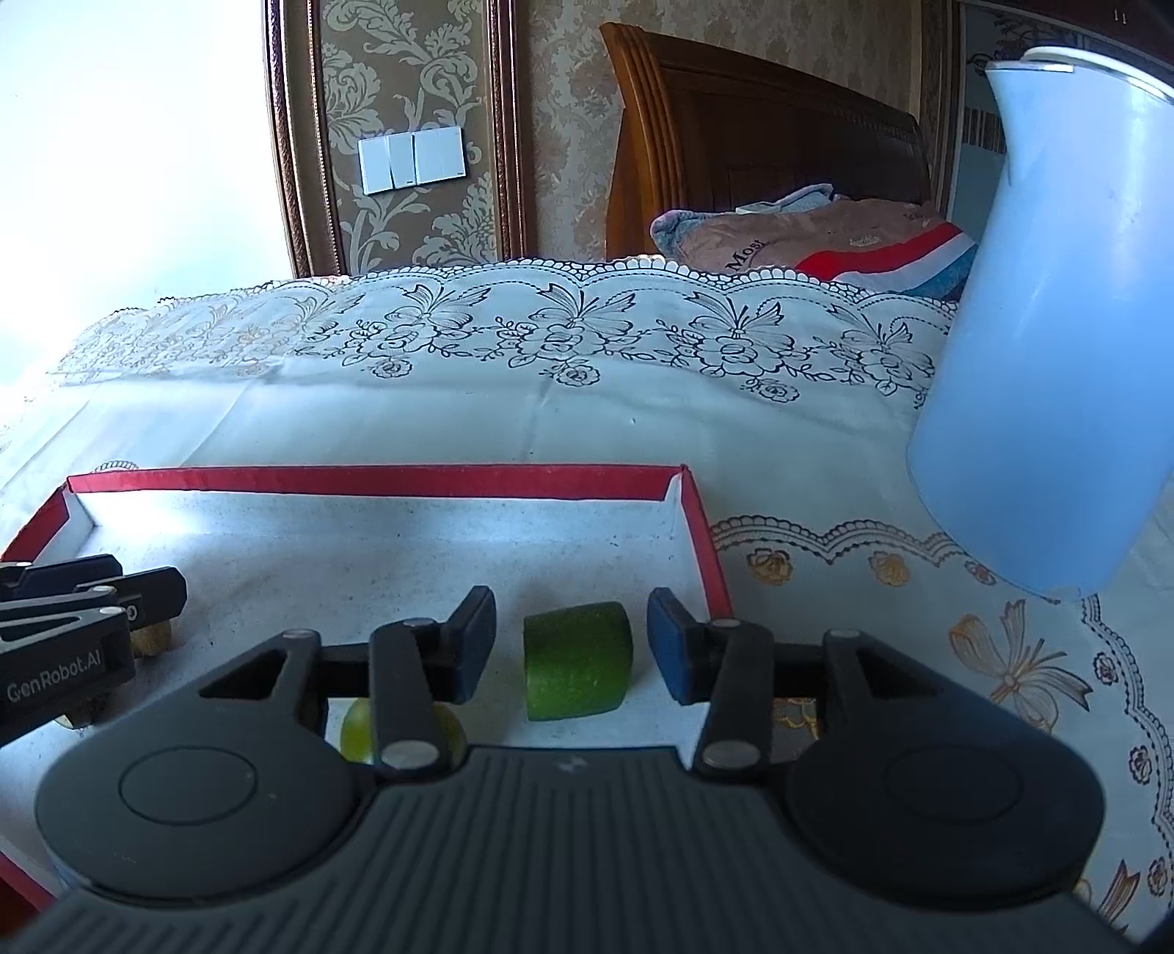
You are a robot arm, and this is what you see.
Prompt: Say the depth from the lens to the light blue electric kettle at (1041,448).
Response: About 16.2 cm

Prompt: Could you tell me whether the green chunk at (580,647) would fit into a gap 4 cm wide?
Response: Yes

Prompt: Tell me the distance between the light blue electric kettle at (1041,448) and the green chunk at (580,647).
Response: About 20.0 cm

